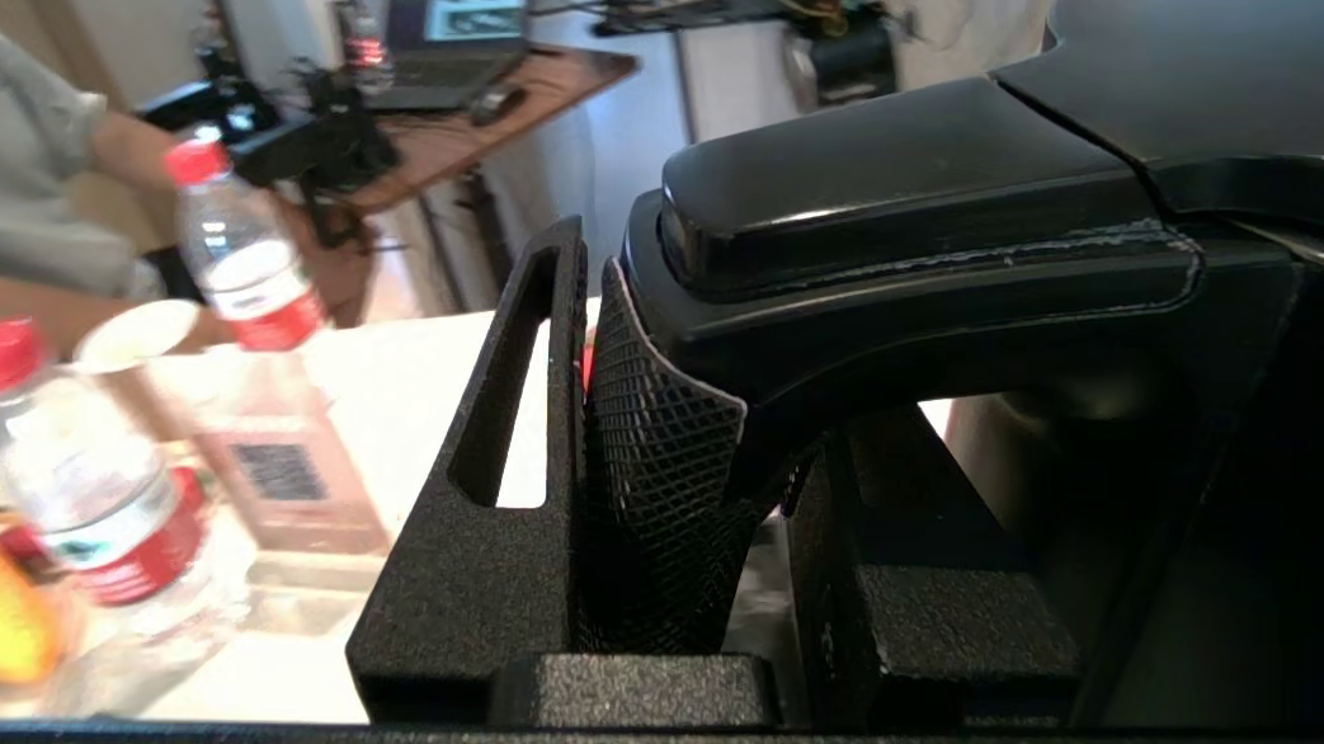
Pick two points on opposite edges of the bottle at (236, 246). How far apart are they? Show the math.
Real size ≈ 6.4 cm
Edges: (192, 271), (279, 222)
Size in pixels = √((279 − 192)² + (271 − 222)²) = 100 px
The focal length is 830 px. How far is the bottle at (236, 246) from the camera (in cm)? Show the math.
Depth = focal length × real size / size in pixels = 830 × 6.4 / 100 = 53.1 cm
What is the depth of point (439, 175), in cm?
111.7
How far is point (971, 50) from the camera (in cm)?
151.7
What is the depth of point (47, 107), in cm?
94.6
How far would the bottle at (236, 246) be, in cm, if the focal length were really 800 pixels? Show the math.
Depth = focal length × real size / size in pixels = 800 × 6.4 / 100 = 51.2 cm
